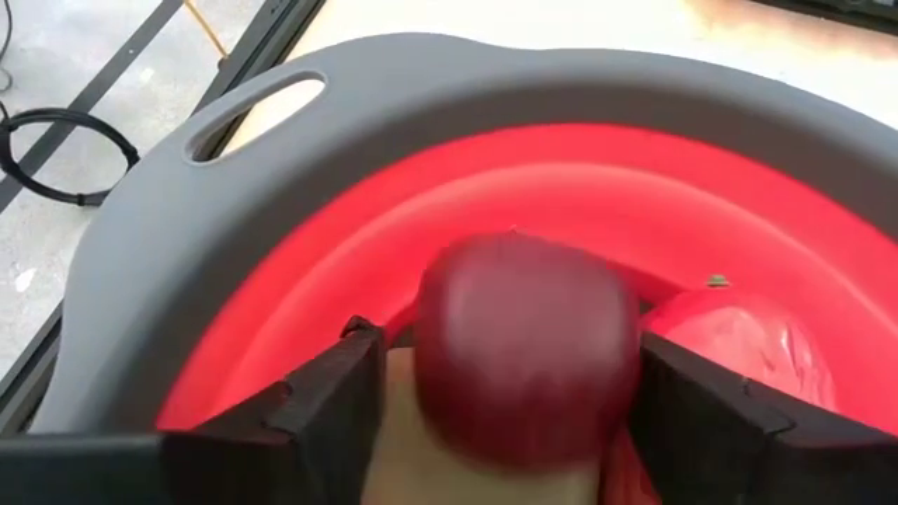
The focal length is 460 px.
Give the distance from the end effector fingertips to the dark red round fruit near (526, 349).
Around 0.02 metres, I'd say.
